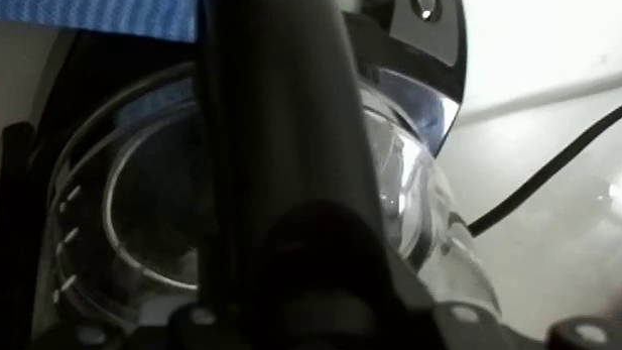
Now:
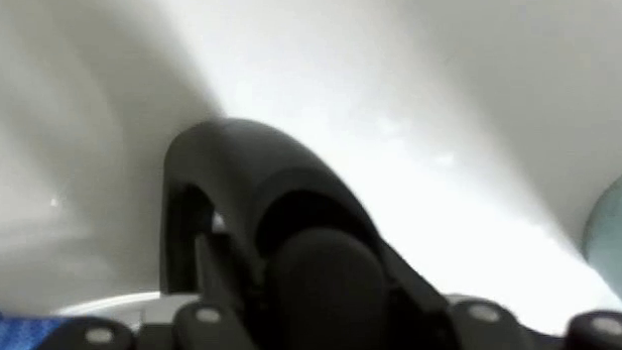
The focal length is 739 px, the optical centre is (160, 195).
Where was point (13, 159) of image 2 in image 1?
out of view
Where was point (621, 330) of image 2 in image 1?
on the gripper
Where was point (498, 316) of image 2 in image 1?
on the gripper
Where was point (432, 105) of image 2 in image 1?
out of view
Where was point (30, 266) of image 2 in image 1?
out of view
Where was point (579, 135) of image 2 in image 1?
out of view
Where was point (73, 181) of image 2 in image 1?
out of view
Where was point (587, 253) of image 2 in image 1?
out of view
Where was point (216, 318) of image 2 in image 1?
on the gripper
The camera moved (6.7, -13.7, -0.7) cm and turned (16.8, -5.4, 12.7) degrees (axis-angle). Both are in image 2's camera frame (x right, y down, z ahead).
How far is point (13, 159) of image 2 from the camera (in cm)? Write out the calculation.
Match in image 1: out of view, so can't triangulate
Depth by eye ≈ 23.4 cm
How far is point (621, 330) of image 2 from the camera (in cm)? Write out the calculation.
Match in image 1: it moves with the camera, so can't triangulate
Depth by eye ≈ 11.9 cm
